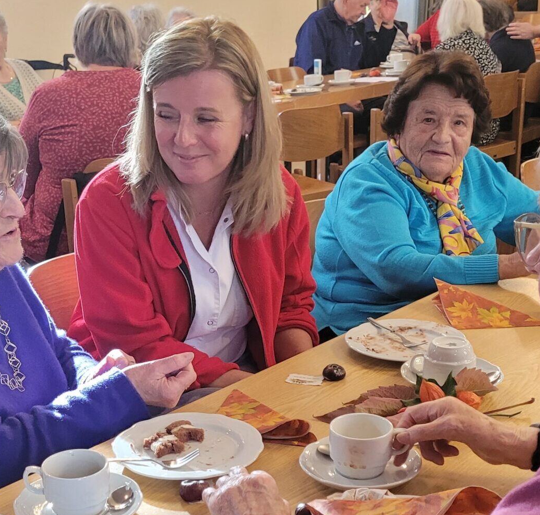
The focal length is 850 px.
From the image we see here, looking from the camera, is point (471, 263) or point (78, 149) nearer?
point (471, 263)

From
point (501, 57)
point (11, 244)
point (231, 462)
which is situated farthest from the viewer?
point (501, 57)

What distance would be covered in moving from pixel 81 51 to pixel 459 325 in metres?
2.61

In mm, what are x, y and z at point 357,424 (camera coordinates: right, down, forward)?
(127, 241, 1212)

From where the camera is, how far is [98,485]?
3.53ft

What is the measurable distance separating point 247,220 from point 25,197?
195 cm

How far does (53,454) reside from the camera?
1262 millimetres

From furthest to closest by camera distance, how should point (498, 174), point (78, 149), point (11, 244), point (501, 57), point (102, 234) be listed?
point (501, 57), point (78, 149), point (498, 174), point (102, 234), point (11, 244)

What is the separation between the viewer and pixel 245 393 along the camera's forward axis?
1475 mm

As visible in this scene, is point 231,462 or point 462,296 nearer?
point 231,462

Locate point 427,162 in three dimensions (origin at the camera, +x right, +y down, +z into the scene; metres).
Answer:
(0.44, -0.26, 2.41)

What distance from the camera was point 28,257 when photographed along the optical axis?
3.61 metres

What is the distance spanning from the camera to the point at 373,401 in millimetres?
1381

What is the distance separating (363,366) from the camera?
1.59 meters

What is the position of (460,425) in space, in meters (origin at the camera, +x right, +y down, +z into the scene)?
(0.28, 0.25, 1.23)

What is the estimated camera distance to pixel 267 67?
8687 millimetres

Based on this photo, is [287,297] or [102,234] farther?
[287,297]

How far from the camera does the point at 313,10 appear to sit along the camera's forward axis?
8.79m

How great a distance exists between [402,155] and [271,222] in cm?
57

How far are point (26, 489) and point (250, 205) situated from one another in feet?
3.37

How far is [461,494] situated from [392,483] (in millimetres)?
157

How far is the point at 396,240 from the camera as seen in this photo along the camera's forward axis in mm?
2230

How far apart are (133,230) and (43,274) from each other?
277mm
